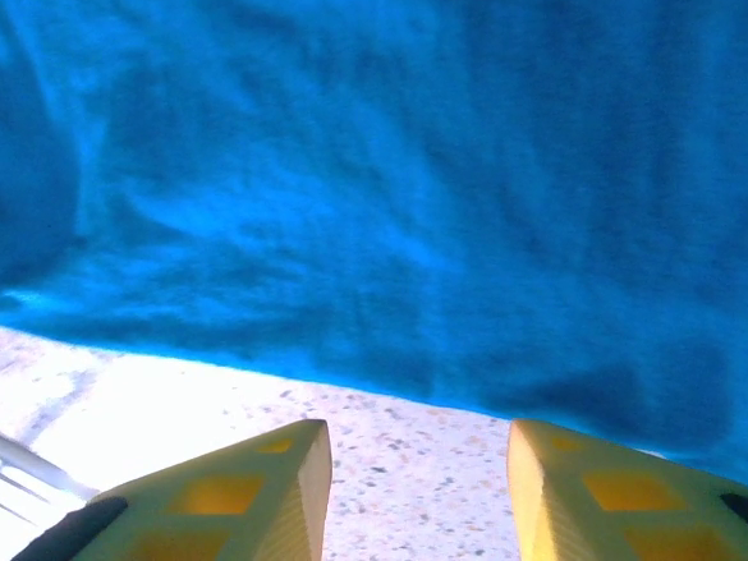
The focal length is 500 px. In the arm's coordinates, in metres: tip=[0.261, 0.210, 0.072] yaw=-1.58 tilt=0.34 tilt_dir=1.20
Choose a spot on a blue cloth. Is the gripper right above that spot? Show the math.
Blue cloth: at (504, 183)
Spot straight below the gripper: (479, 316)
Gap right in the picture ~ 0.006 m
Gap up in the picture ~ 0.039 m
Picture right, in the arm's axes = (cos(yaw), sin(yaw)) = (cos(-1.58), sin(-1.58)) = (-0.009, -1.000)
Picture up, in the arm's axes = (-sin(yaw), cos(yaw)) = (1.000, -0.009)
Move = gap right * picture right + gap up * picture up = 0.006 * (-0.009, -1.000) + 0.039 * (1.000, -0.009) = (0.039, -0.006) m
New position = tip + move = (0.261, 0.210) + (0.039, -0.006) = (0.300, 0.204) m
Length of the move = sqrt(0.039**2 + (-0.006)**2) = 0.039 m
Lined up (within 0.02 m)? 0.039 >= 0.02, so no
